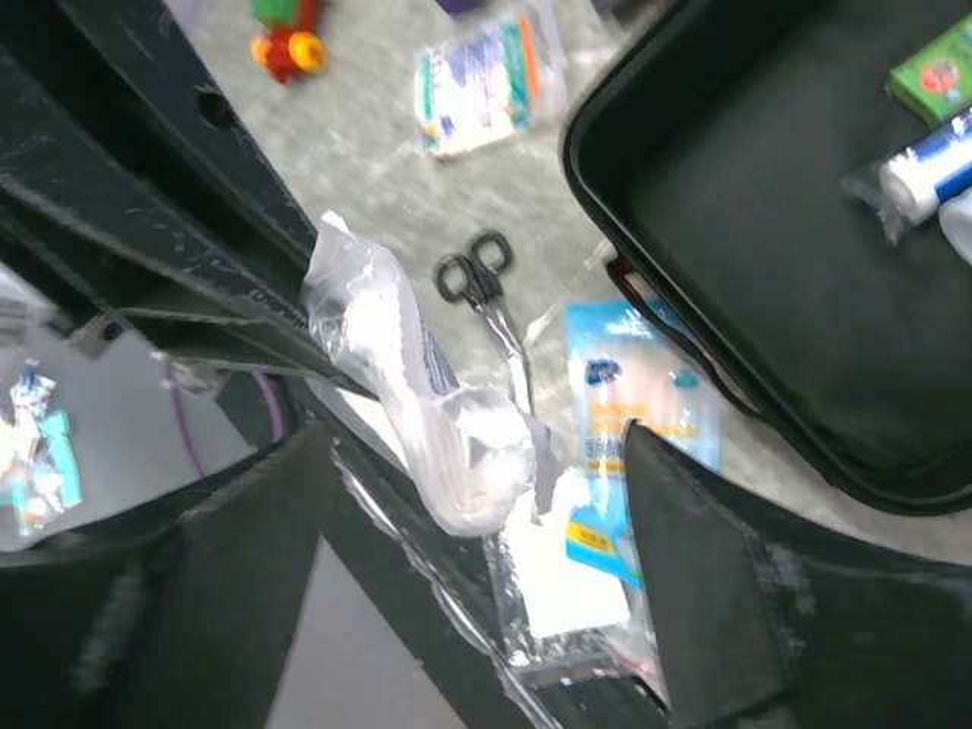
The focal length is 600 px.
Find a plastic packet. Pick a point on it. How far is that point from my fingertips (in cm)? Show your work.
Where the fingertips would meet: pixel (476, 435), depth ≈ 14.9 cm
Plastic packet: pixel (488, 84), depth ≈ 43.3 cm
Forward = object depth − fingertip depth = 43.3 − 14.9 = 28.4 cm
Right of the fingertips ≈ -0.2 cm
Down from the fingertips ≈ -22.0 cm
Total distance = √(forward² + right² + down²) = √(28.4² + (-0.2)² + (-22.0)²) = 35.9 cm
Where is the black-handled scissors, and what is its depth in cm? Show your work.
Location: (467, 274)
Opposite edges: (442, 297), (511, 250)
Apparent size = √((511 − 442)² + (297 − 250)²) = 83 px
Physical size ≈ 6.2 cm
Depth = focal length × physical size ÷ apparent size = 600 × 6.2 ÷ 83 = 44.8 cm
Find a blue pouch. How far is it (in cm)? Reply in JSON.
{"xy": [626, 372], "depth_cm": 36.2}
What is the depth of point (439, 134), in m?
0.442
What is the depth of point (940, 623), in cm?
4.6
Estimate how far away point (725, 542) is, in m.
0.081
